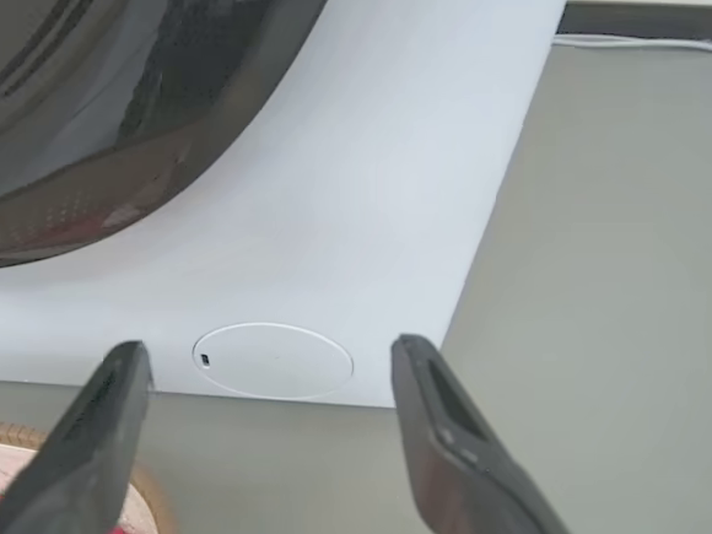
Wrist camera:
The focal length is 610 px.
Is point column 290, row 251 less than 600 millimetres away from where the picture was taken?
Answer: yes
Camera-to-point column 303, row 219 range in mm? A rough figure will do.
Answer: Estimated at 276 millimetres.
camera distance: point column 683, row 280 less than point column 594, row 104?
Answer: yes
